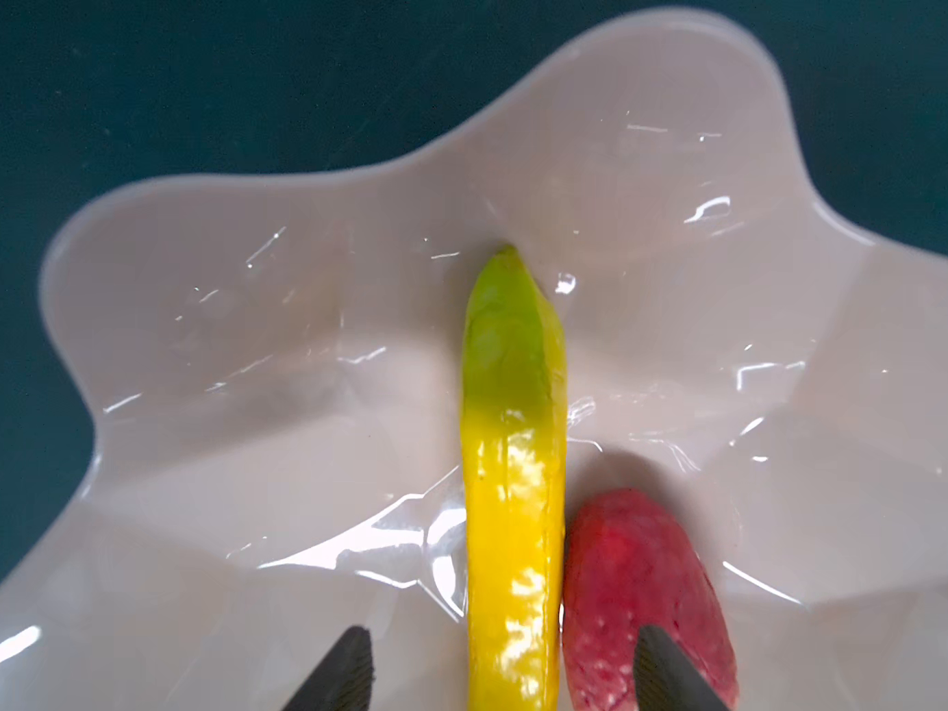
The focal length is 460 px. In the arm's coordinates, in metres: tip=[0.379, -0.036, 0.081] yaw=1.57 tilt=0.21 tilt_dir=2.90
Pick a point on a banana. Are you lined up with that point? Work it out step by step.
Banana: at (512, 498)
Spot straight below the gripper: (498, 573)
Offset right in the picture ≈ 0.004 m
Offset up in the picture ≈ 0.022 m
Picture right, in the arm's axes = (cos(yaw), sin(yaw)) = (cos(1.57), sin(1.57)) = (0.001, 1.000)
Picture up, in the arm's axes = (-sin(yaw), cos(yaw)) = (-1.000, 0.001)
Move = offset right · picture right + offset up · picture up = 0.004 · (0.001, 1.000) + 0.022 · (-1.000, 0.001) = (-0.022, 0.004) m
Goal = tip + move = (0.379, -0.036) + (-0.022, 0.004) = (0.357, -0.032) m
Distance to move = √((-0.022)² + 0.004²) = 0.022 m
Lined up (within 0.02 m)? 0.022 ≥ 0.02, so no
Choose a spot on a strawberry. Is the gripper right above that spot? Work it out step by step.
Strawberry: at (634, 570)
Spot straight below the gripper: (498, 573)
Offset right in the picture ≈ 0.040 m
Offset up in the picture ≈ -0.005 m
Picture right, in the arm's axes = (cos(yaw), sin(yaw)) = (cos(1.57), sin(1.57)) = (0.001, 1.000)
Picture up, in the arm's axes = (-sin(yaw), cos(yaw)) = (-1.000, 0.001)
Move = offset right · picture right + offset up · picture up = 0.040 · (0.001, 1.000) + (-0.005) · (-1.000, 0.001) = (0.005, 0.040) m
Goal = tip + move = (0.379, -0.036) + (0.005, 0.040) = (0.384, 0.004) m
Distance to move = √(0.005² + 0.040²) = 0.040 m
Lined up (within 0.02 m)? 0.040 ≥ 0.02, so no
